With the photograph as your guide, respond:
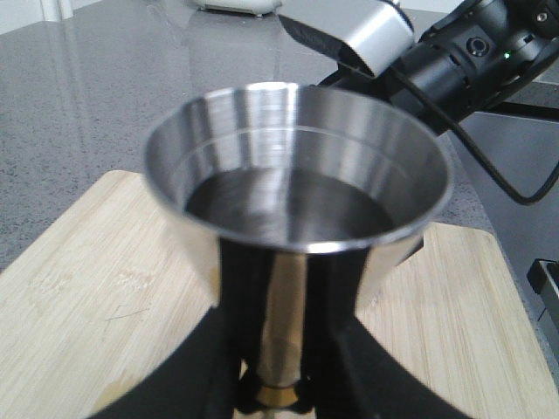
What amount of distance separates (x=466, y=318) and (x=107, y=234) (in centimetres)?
20.8

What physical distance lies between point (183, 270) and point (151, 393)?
0.587 feet

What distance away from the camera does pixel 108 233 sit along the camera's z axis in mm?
261

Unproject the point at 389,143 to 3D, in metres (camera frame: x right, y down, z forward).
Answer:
(0.021, -0.009, 0.082)

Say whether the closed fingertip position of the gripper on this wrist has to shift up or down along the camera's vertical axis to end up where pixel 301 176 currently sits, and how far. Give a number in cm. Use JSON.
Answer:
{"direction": "up", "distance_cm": 3.6}

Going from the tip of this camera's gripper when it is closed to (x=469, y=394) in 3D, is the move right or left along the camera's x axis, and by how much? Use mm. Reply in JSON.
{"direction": "right", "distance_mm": 83}

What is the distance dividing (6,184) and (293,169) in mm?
315

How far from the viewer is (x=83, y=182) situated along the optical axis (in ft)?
1.11

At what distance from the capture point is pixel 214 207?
82 millimetres

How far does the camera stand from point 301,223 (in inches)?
3.39

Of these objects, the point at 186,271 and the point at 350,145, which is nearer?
the point at 350,145

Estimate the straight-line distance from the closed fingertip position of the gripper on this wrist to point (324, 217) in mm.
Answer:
42

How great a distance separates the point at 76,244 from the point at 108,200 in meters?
0.05

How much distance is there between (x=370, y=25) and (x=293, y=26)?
0.147 ft

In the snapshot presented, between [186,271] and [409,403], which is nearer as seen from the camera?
[409,403]

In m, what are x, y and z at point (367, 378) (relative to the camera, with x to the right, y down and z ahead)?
(0.014, 0.031, 0.072)

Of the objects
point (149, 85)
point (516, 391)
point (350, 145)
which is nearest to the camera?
point (350, 145)

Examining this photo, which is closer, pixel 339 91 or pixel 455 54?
pixel 339 91

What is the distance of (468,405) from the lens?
186mm

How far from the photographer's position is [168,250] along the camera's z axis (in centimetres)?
25.3

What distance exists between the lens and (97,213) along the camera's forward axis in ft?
0.90

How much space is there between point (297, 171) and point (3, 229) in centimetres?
26.8

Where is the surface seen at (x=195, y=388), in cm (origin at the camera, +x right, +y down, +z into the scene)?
(-1.3, 3.0, 6.7)

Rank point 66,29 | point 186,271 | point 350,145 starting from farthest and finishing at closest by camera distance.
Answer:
point 66,29
point 186,271
point 350,145

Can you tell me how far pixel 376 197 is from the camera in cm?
8.5

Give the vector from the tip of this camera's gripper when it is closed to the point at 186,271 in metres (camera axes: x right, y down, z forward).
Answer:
(-0.051, 0.011, 0.123)

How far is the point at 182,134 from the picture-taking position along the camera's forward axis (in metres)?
0.07
